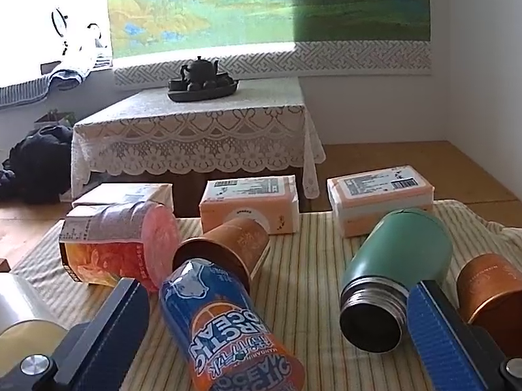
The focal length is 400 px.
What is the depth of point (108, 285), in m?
0.353
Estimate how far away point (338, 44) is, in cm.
170.6
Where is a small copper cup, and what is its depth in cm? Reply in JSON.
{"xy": [236, 246], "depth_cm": 32.9}
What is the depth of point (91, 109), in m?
1.808
